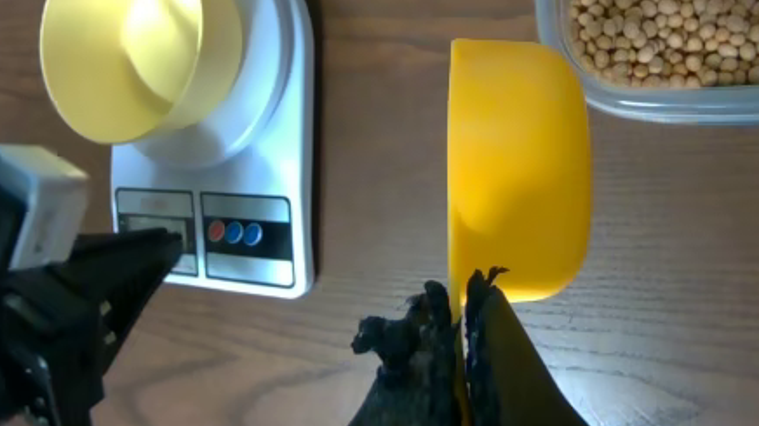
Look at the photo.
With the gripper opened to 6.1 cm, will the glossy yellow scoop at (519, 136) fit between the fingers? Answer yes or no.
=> Yes
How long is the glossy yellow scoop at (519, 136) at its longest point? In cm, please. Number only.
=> 5.3
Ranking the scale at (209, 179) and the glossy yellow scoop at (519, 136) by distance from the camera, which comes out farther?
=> scale
